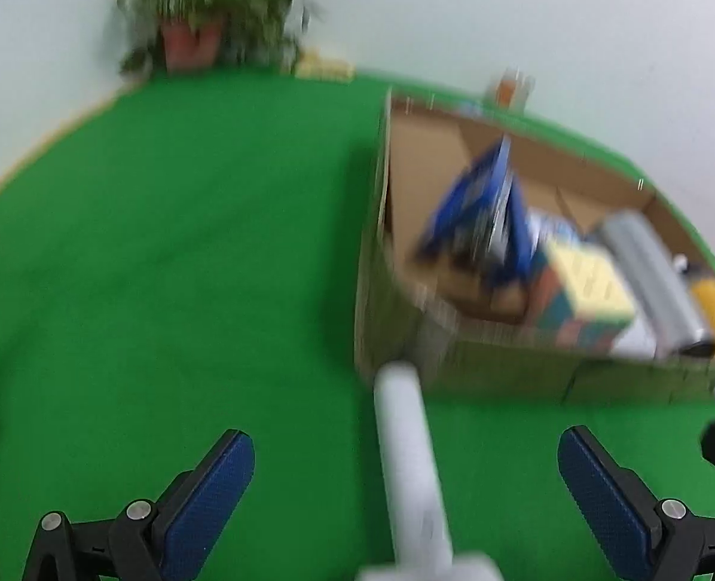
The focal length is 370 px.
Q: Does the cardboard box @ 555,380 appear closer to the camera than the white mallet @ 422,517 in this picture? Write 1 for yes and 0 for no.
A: 0
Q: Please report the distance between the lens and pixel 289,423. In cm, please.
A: 21.8
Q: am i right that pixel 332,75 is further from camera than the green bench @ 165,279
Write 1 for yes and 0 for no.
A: 1
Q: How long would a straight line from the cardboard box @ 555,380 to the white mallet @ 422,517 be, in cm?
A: 14.2
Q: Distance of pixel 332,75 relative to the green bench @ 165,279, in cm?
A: 75.2
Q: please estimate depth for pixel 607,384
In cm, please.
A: 23.0
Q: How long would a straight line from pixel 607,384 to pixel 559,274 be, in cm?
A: 10.6
